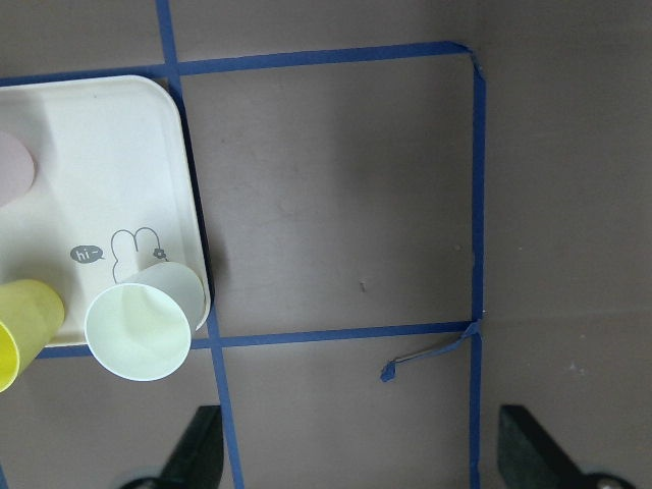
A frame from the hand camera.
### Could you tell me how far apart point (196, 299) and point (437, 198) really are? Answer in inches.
It comes to 8.5 inches.

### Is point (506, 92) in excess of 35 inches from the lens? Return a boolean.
false

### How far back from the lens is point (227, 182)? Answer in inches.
15.5 inches or so.

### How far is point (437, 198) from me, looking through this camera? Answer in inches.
Roughly 15.7 inches from the viewpoint.

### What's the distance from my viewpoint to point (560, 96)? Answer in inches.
It's 14.8 inches away.

